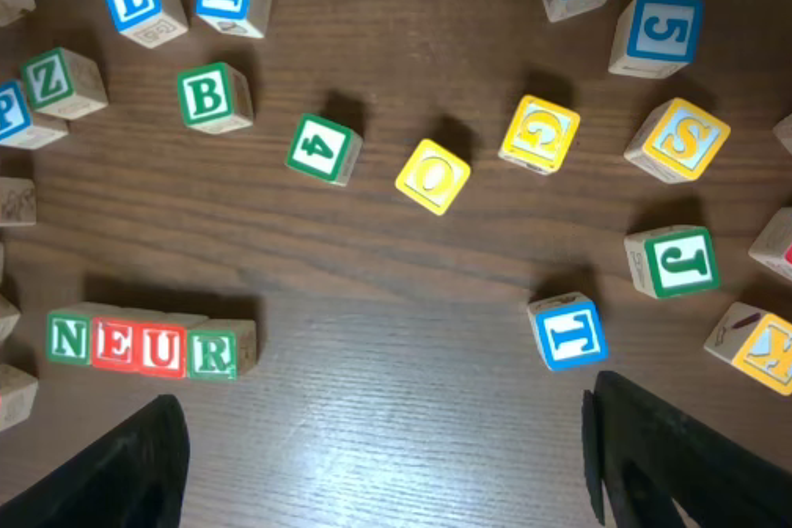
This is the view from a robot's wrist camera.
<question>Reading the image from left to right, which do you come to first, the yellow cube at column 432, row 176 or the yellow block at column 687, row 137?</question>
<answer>The yellow cube</answer>
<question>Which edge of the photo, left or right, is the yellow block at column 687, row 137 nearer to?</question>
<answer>Right</answer>
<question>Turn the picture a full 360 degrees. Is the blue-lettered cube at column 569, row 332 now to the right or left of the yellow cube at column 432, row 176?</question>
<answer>Right</answer>
